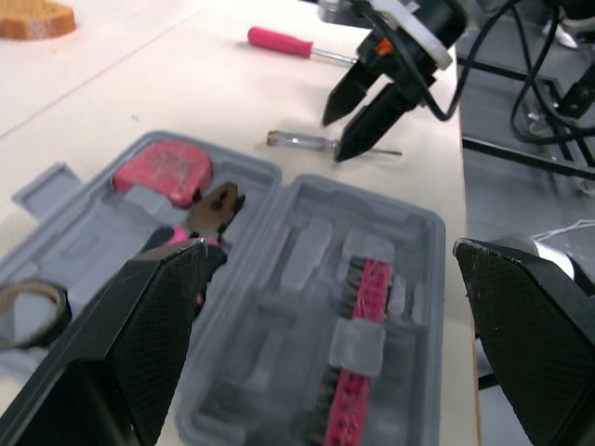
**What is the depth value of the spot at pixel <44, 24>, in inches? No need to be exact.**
It's roughly 16 in from the lens.

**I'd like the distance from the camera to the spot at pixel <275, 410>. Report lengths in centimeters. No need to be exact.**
The depth is 18 cm.

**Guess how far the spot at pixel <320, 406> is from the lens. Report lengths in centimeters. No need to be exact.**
I'd say 18 cm.

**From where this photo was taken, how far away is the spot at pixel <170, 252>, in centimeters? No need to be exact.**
Looks like 8 cm.

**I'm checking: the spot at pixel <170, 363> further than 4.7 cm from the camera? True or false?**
true

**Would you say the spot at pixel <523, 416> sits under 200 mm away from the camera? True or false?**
true

